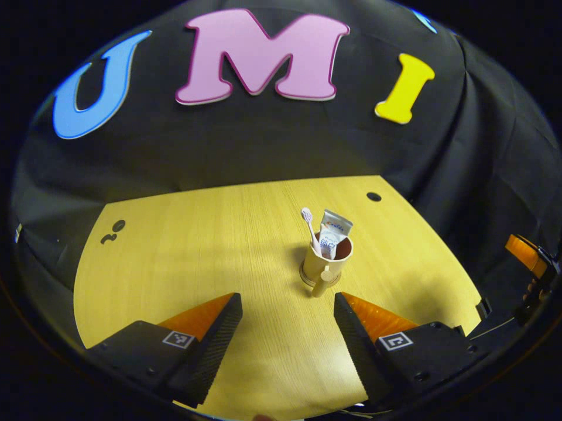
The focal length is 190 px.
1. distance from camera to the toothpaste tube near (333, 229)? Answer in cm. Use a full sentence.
In camera coordinates, the toothpaste tube near (333, 229) has a depth of 28.4 centimetres.
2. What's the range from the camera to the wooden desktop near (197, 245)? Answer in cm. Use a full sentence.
The distance from the camera to the wooden desktop near (197, 245) is 40.6 centimetres.
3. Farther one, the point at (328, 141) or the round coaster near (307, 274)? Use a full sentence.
Given the point at (328, 141) and the round coaster near (307, 274), the farther one from the lens is the point at (328, 141).
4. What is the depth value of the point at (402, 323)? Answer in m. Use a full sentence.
In camera coordinates, the point at (402, 323) has a depth of 0.075 metres.
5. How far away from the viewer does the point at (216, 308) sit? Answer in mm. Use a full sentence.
The range from the camera to the point at (216, 308) is 112 millimetres.
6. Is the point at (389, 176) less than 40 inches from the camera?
Yes
